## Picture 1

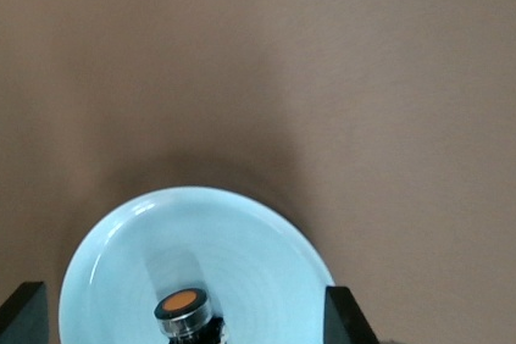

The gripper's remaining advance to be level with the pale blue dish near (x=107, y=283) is 147 millimeters.
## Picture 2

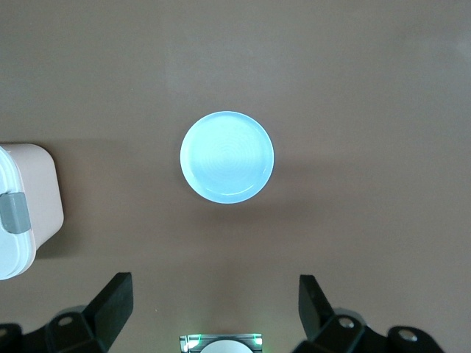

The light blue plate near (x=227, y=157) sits 424 millimeters from the gripper's fingertips.
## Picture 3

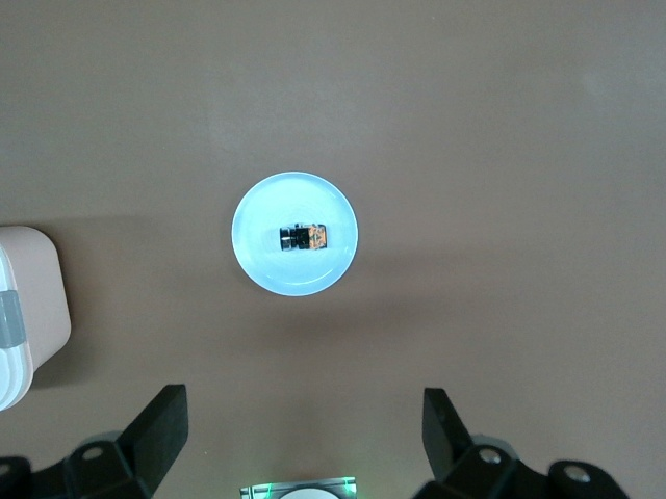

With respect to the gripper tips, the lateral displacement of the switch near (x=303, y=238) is 32 millimeters to the left.
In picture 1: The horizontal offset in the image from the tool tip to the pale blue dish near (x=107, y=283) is 64 millimeters to the left.
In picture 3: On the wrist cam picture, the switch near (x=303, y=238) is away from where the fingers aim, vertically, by 28 millimeters up.
